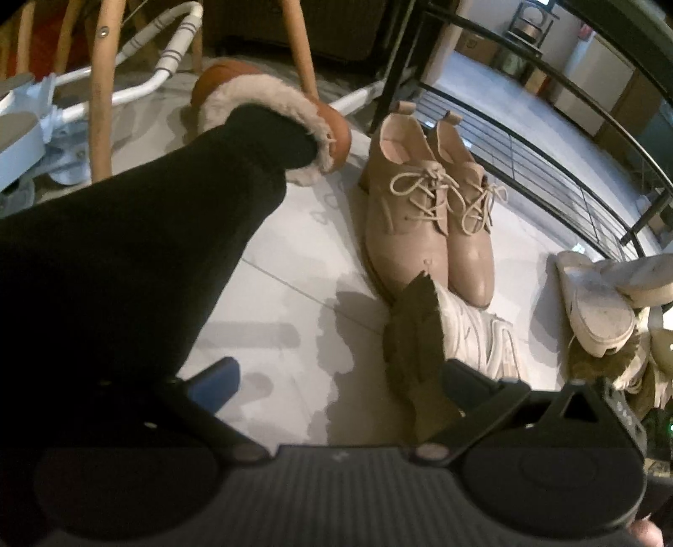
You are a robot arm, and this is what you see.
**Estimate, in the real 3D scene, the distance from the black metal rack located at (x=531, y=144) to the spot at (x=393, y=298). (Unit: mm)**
658 mm

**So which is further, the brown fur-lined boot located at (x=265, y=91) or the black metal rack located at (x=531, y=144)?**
Looks like the black metal rack.

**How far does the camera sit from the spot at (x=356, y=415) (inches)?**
Close to 10 in.

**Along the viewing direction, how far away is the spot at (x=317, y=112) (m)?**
The spot at (x=317, y=112) sits about 0.33 m away.

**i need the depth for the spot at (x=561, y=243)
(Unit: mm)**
504 mm, roughly.

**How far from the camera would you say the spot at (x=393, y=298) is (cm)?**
It's about 32 cm away.

